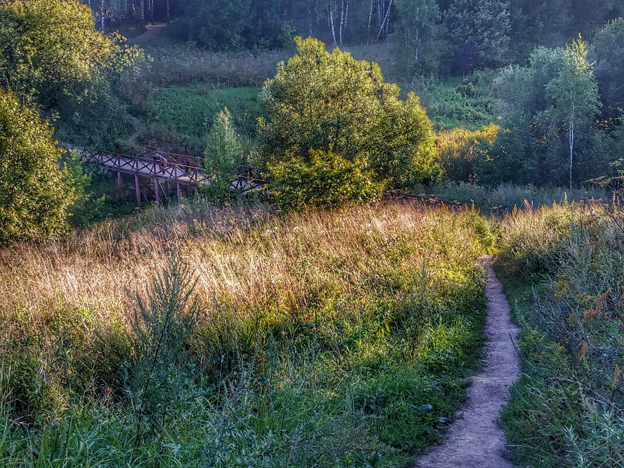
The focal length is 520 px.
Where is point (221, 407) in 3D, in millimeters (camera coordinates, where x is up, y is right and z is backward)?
(-1435, -751, -4297)

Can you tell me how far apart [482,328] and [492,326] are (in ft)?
0.70

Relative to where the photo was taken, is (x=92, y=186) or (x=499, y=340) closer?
(x=499, y=340)

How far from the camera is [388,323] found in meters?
6.36

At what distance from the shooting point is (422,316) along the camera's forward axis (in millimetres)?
6246

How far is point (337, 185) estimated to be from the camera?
455 inches

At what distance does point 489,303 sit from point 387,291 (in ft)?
9.25

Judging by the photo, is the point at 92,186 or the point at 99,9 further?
the point at 99,9

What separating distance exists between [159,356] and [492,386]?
12.6ft

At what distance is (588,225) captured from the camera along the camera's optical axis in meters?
6.78

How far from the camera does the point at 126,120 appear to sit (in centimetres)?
3291

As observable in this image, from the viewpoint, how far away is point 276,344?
18.0 feet

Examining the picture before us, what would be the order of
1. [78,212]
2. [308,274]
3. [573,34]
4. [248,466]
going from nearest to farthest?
[248,466], [308,274], [78,212], [573,34]

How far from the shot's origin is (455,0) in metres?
46.1

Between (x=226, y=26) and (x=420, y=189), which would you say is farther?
(x=226, y=26)

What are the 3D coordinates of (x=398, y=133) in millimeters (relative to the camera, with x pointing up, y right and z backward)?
(3254, 2790, -16828)

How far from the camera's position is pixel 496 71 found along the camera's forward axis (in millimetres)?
43188

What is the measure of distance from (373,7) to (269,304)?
53412mm

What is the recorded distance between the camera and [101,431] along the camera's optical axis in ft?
11.5

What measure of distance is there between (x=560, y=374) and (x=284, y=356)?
8.24 ft

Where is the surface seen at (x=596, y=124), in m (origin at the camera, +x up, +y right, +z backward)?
(5.02, 13.08, -23.88)

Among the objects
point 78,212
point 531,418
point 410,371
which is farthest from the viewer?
point 78,212

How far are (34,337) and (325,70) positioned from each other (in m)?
12.6
